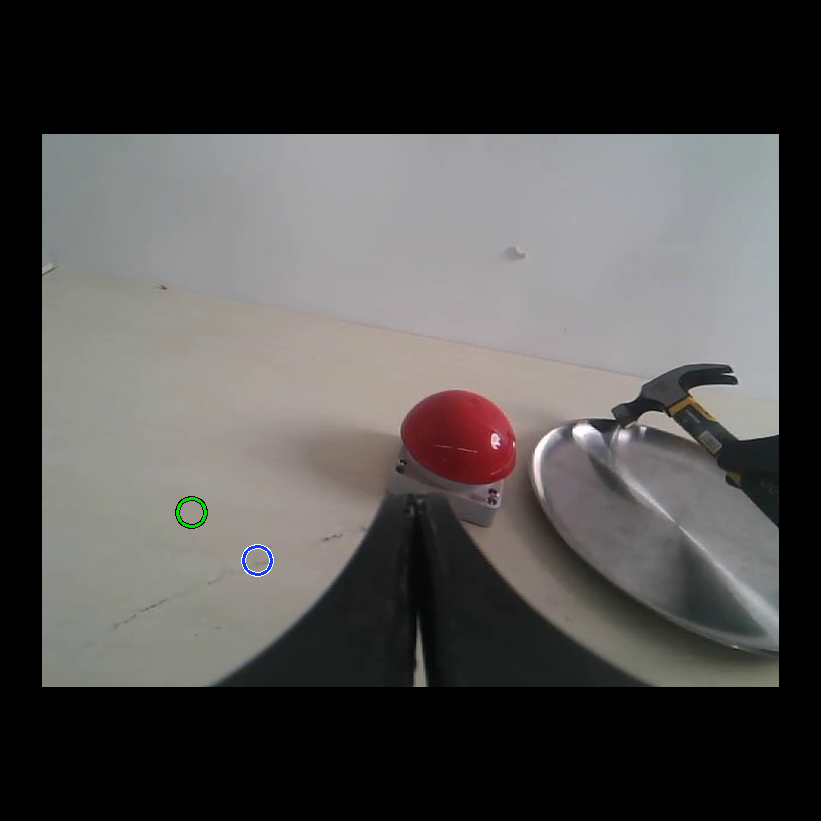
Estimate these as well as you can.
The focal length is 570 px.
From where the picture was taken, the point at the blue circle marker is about 34 centimetres away.
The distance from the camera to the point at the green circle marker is 37 centimetres.
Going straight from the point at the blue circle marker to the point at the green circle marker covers 6 centimetres.
